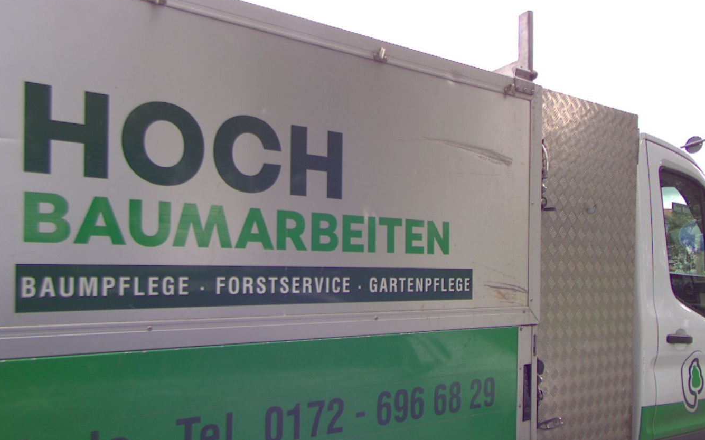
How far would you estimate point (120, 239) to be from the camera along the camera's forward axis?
3.51 feet

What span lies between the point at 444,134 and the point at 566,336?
0.99 meters

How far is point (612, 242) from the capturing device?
94.1 inches

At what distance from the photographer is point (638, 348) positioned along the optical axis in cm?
239

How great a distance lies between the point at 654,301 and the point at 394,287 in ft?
5.72

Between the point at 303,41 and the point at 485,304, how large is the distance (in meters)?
1.05

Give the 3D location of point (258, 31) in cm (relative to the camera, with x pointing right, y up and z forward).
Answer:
(-23, 43, 128)

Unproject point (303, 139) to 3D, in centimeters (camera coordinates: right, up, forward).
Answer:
(-12, 19, 131)

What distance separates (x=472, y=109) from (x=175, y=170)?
1093 mm

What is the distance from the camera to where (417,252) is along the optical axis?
1663mm

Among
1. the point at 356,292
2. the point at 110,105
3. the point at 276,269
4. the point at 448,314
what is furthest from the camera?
the point at 448,314

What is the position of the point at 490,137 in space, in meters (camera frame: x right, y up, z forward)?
(0.49, 0.28, 1.89)

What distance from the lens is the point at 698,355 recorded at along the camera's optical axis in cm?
272

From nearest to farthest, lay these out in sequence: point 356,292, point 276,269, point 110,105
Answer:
1. point 110,105
2. point 276,269
3. point 356,292

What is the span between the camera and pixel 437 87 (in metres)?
1.78

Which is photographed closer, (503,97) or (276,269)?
(276,269)

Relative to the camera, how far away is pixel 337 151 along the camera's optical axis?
1.48m

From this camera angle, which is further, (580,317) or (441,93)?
(580,317)

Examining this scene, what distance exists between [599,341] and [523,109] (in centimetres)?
101

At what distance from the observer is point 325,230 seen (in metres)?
1.42

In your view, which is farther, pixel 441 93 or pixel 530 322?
pixel 530 322

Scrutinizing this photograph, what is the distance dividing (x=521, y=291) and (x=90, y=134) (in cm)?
159

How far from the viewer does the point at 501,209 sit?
2.01m
